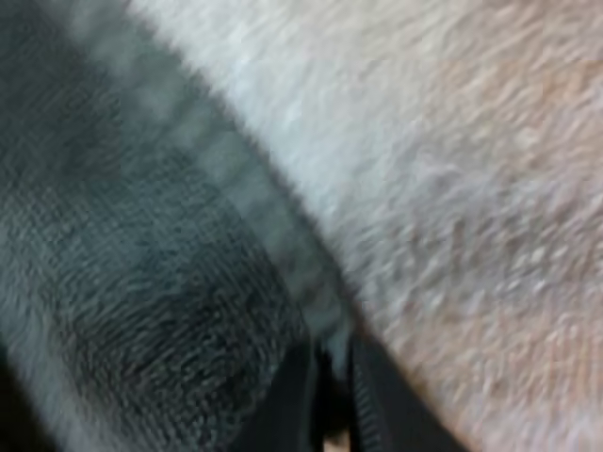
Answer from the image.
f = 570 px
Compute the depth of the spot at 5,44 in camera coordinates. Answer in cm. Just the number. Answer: 13.9
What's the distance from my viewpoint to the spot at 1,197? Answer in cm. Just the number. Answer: 14.5
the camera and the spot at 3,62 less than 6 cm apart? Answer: no
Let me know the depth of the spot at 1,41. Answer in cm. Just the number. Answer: 13.8
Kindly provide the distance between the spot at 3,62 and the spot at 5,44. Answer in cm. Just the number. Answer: 0.4
